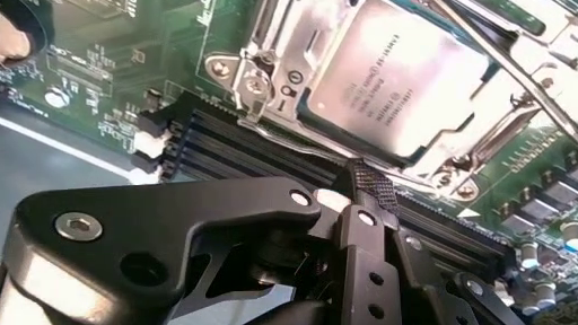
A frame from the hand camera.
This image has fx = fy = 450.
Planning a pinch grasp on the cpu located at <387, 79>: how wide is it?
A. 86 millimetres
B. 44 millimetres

B.

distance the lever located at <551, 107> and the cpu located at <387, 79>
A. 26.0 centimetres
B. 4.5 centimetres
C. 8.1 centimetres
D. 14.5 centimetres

B.

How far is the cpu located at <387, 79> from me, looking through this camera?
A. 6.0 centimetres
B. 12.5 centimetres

B.

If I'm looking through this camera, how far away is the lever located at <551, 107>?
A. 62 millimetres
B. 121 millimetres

B.

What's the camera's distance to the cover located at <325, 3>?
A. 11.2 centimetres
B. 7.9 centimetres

A.

